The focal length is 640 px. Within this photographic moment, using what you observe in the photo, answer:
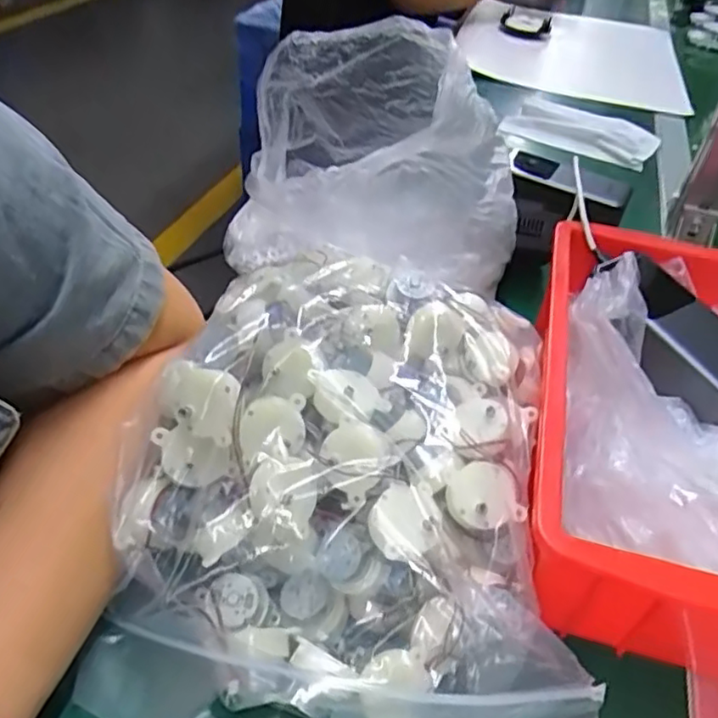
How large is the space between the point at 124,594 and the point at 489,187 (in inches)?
12.92

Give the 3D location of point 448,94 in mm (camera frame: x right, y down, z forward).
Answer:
(55, -161, 388)

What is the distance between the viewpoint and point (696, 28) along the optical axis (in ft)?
3.808

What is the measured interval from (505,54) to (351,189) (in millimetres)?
744

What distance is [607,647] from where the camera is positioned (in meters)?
0.320

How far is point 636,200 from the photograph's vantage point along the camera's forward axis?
2.266 feet

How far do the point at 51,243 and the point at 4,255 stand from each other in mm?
21

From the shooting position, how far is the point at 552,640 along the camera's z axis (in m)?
0.267

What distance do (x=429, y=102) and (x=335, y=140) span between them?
0.085 metres

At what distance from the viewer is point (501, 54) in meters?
1.018

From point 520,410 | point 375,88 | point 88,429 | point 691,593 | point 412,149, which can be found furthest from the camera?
point 375,88

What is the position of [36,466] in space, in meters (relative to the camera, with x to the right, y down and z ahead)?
(-0.143, 0.048, 0.286)

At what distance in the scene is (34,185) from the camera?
0.861 feet

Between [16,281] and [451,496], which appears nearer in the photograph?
[16,281]

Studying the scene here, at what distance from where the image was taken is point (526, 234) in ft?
1.671

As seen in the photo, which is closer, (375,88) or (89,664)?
(89,664)

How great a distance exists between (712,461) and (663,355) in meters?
0.083

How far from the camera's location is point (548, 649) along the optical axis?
0.267 m

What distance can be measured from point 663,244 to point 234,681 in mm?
401

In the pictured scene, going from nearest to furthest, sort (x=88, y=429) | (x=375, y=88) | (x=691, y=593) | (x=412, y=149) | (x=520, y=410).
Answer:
(x=691, y=593), (x=88, y=429), (x=520, y=410), (x=412, y=149), (x=375, y=88)

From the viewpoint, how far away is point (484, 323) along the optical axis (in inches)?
14.65

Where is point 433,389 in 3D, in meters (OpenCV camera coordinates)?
(0.037, 0.015, 0.315)

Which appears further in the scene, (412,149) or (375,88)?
(375,88)
